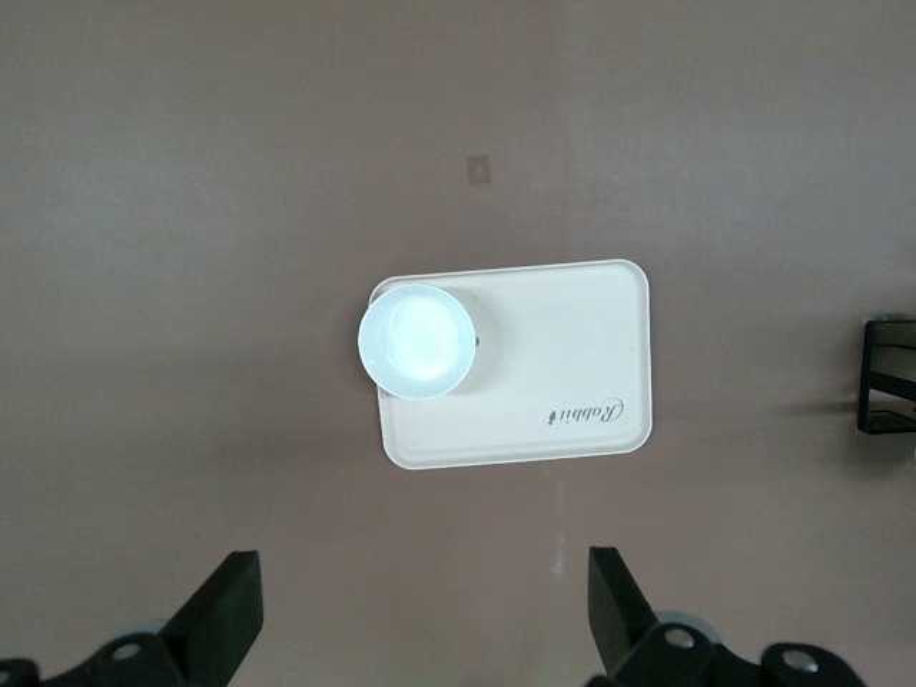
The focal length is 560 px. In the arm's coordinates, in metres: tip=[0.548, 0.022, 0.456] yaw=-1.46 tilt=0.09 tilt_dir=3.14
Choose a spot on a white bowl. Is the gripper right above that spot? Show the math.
White bowl: at (418, 339)
Spot straight below the gripper: (456, 336)
Offset right in the picture: about -0.042 m
Offset up in the picture: about -0.004 m
Picture right, in the arm's axes = (cos(yaw), sin(yaw)) = (cos(-1.46), sin(-1.46)) = (0.111, -0.994)
Picture up, in the arm's axes = (-sin(yaw), cos(yaw)) = (0.994, 0.111)
Move = offset right * picture right + offset up * picture up = -0.042 * (0.111, -0.994) + (-0.004) * (0.994, 0.111) = (-0.009, 0.041) m
Target = tip + move = (0.548, 0.022) + (-0.009, 0.041) = (0.539, 0.063) m
Distance to move = sqrt((-0.009)^2 + 0.041^2) = 0.042 m
Lined up (within 0.02 m)? 0.042 >= 0.02, so no
